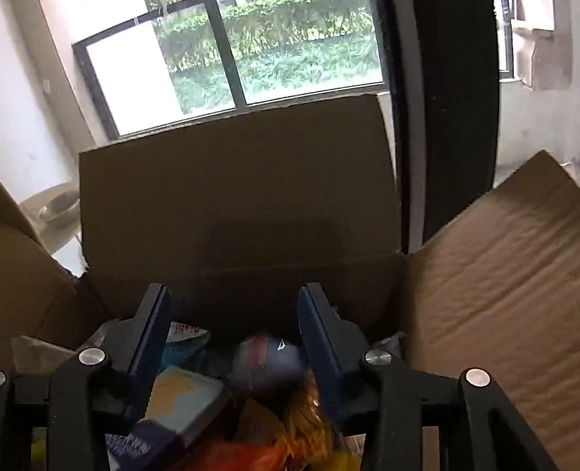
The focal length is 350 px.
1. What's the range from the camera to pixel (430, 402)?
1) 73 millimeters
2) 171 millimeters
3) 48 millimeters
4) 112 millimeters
1
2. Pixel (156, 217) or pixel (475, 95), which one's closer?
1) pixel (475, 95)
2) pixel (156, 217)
1
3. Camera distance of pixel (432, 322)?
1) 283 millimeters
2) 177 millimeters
2
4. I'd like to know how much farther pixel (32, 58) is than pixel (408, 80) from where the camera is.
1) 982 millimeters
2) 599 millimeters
1
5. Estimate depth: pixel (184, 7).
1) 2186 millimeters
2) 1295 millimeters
2
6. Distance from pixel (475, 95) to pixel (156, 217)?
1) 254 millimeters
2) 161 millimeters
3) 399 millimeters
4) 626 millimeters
1
